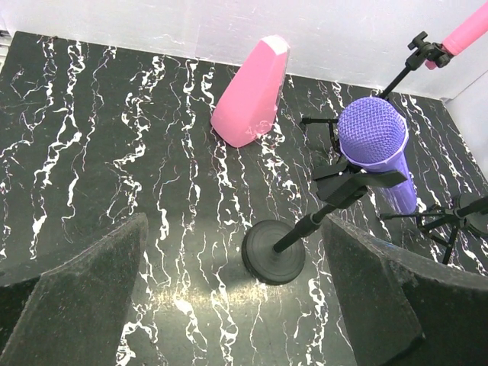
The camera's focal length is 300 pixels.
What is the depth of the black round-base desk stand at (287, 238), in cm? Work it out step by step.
Actual size ≈ 8.9 cm
Opposite edges: (258, 223), (304, 247)
Size in pixels = √((304 - 258)² + (247 - 223)²) = 52 px
Distance from the camera = focal length · actual size / size in pixels = 300 · 8.9 / 52 = 51.3 cm
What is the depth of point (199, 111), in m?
0.610
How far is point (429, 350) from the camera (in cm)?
7.0
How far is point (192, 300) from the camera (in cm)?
43.6
